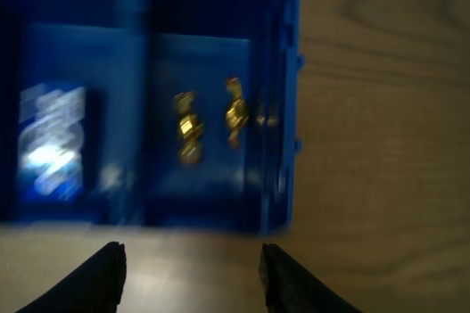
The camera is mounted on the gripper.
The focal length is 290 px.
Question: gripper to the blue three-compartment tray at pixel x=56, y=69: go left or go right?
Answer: Left.

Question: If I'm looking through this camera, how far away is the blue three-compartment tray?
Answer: 0.233 metres.

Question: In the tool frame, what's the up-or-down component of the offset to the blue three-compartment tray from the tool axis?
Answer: 0.024 metres up.

